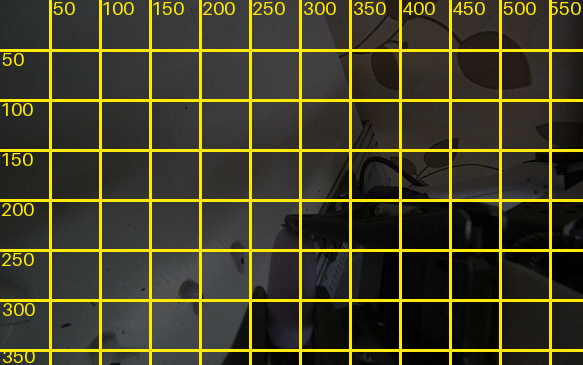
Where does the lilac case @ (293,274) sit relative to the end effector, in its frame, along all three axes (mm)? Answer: Right: 2 mm; up: 21 mm; back: 5 mm.
